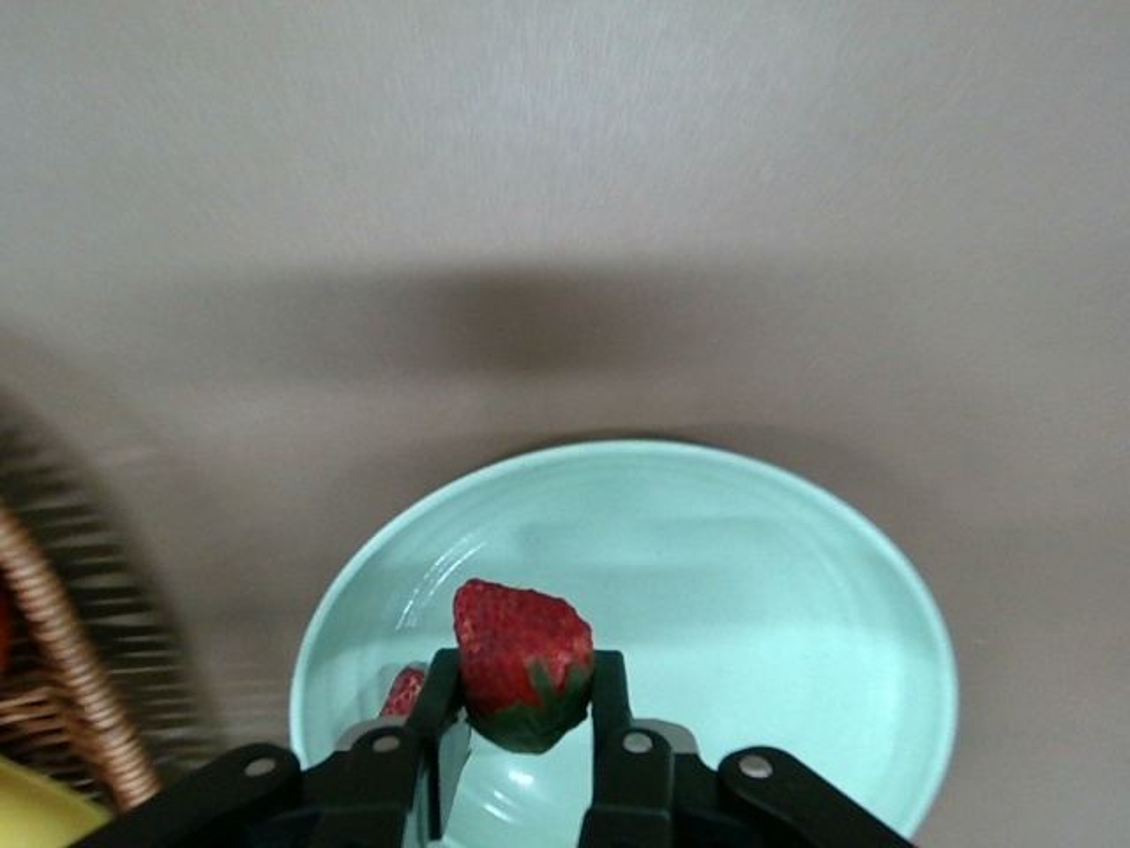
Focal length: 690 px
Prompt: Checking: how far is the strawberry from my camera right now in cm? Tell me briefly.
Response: Depth: 13.9 centimeters.

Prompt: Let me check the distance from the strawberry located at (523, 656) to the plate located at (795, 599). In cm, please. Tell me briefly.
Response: About 10.9 centimeters, straight-line.

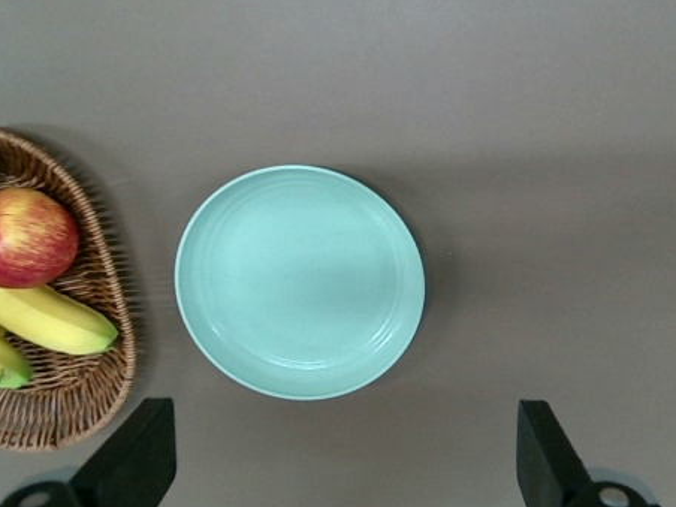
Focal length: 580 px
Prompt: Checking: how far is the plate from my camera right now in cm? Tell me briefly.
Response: Depth: 48.0 centimeters.

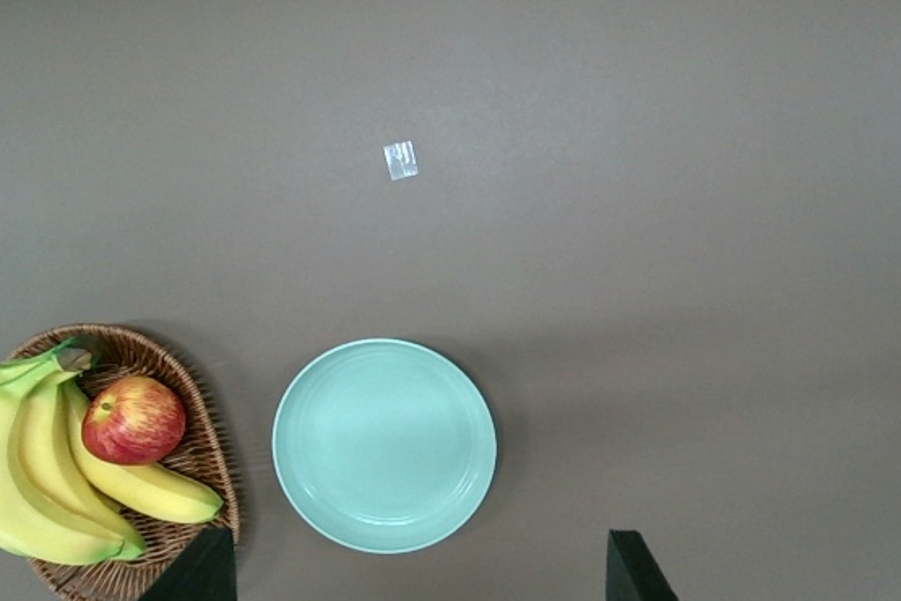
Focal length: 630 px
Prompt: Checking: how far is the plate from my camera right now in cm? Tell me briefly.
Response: Depth: 57.7 centimeters.

